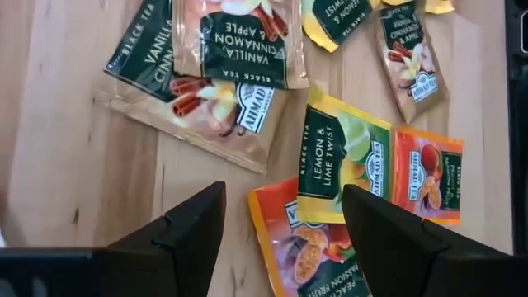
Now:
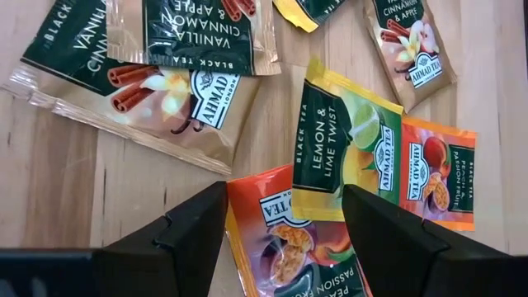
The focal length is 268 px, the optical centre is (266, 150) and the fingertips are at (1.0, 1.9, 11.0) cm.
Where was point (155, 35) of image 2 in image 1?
[210, 52]
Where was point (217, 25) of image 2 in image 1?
[259, 45]
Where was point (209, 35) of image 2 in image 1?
[252, 53]
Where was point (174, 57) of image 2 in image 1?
[224, 71]
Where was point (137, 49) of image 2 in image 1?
[195, 63]
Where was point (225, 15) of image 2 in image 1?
[265, 36]
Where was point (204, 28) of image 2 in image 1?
[248, 47]
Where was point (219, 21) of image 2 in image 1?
[260, 41]
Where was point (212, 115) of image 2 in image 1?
[252, 121]
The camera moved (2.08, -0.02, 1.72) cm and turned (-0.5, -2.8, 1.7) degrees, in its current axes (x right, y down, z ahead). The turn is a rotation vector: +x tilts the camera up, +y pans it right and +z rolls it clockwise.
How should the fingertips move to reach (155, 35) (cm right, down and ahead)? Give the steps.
Same point in image 1: (210, 52)
Lens distortion: small
With the camera's turn undone = (210, 52) rotated by (0.5, 2.8, -1.7) degrees = (220, 52)
Parallax in x = 220 − 155 = 65 px
Pixels from centre = 220 − 266 = -46 px
Depth = (focal length × move right − pixels from centre × move ahead) ÷ parallax = (268 × 2.08 − (-46) × 1.72) ÷ 65 = (557.44 − (-79.12)) ÷ 65 = 636.56 ÷ 65 = 9.8 cm
Right of the camera = (x − centre x) × depth ÷ focal length = (155 − 266) × 9.8 ÷ 268 = -4.1 cm
Down from the camera = (y − centre y) × depth ÷ focal length = (35 − 150) × 9.8 ÷ 268 = -4.2 cm
Offset = (right, down, depth) − fingertips = (-4.1, -4.2, 9.8) − (1.0, 1.9, 11.0) = (-5.1, -6.1, -1.2) cm
If I closed now, would that point be between the fingertips? no
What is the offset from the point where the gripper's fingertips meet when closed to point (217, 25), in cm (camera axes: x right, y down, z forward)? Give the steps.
Same point in image 1: (259, 45)
Lens distortion: small
With the camera's turn undone = (259, 45) rotated by (0.5, 2.8, -1.7) degrees = (269, 42)
Parallax in x = 269 − 217 = 52 px
Pixels from centre = 269 − 266 = 3 px
Depth = (focal length × move right − pixels from centre × move ahead) ÷ parallax = (268 × 2.08 − 3 × 1.72) ÷ 52 = (557.44 − 5.16) ÷ 52 = 552.28 ÷ 52 = 10.6 cm
Right of the camera = (x − centre x) × depth ÷ focal length = (217 − 266) × 10.6 ÷ 268 = -1.9 cm
Down from the camera = (y − centre y) × depth ÷ focal length = (25 − 150) × 10.6 ÷ 268 = -4.9 cm
Offset = (right, down, depth) − fingertips = (-1.9, -4.9, 10.6) − (1.0, 1.9, 11.0) = (-2.9, -6.8, -0.4) cm
If I closed now, would that point be between the fingertips? no
